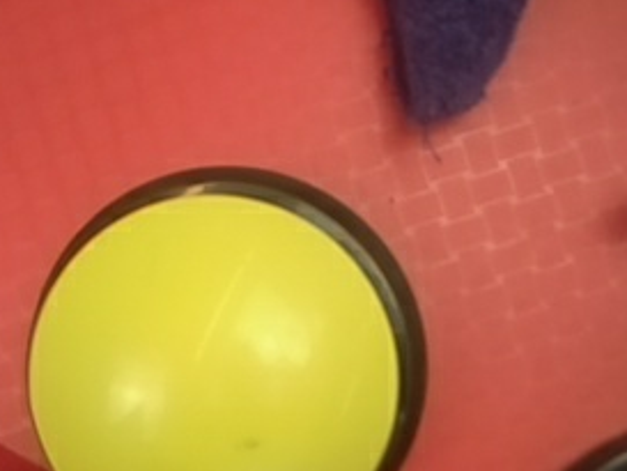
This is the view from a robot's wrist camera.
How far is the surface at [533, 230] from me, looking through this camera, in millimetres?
167 mm.
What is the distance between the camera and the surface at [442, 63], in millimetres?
148 mm.
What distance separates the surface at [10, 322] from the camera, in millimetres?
166 mm.
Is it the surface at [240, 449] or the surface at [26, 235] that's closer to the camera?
The surface at [240, 449].
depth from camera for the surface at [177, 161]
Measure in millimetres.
168 mm.
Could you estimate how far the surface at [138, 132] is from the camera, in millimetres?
169 mm.
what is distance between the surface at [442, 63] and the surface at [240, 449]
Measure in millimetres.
81 mm.
